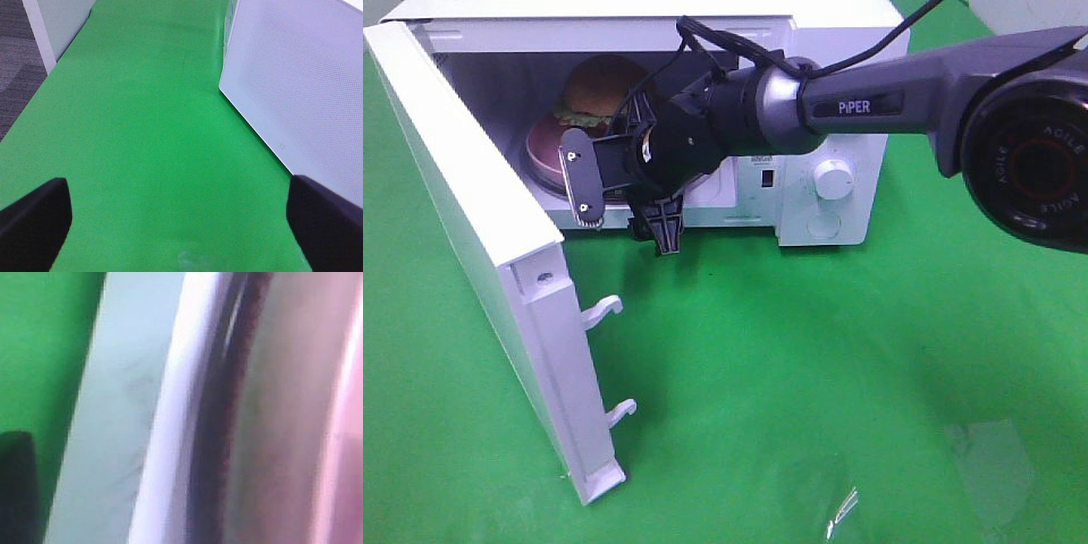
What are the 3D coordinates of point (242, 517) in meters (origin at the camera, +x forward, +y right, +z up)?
(0.109, 0.010, -0.017)

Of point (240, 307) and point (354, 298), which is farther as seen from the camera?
point (240, 307)

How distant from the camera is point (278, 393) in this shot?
0.10m

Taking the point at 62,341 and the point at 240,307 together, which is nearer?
the point at 240,307

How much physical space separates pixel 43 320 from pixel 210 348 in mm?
46

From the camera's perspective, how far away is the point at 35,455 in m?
0.11

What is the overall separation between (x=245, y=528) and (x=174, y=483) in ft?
0.06

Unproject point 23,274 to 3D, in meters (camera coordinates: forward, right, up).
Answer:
(0.143, -0.034, 0.029)

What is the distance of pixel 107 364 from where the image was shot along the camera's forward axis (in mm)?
126

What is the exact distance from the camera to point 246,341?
0.375ft

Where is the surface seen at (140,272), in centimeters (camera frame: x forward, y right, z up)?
(12.3, -0.8, 2.5)

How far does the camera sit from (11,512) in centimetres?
10.1

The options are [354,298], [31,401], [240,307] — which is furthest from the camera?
[31,401]

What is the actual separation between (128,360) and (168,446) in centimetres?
1.7

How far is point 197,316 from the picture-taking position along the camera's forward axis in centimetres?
11.6

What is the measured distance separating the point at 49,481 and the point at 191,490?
47 millimetres

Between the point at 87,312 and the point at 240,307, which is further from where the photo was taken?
the point at 87,312

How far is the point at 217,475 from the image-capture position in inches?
4.59

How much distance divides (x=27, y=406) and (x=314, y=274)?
7.5cm

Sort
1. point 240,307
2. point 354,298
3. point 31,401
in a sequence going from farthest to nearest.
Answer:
point 31,401, point 240,307, point 354,298

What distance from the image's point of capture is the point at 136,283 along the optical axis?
123 millimetres

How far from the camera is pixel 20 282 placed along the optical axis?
14.3 cm

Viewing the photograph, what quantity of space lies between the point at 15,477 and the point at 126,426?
0.02 m
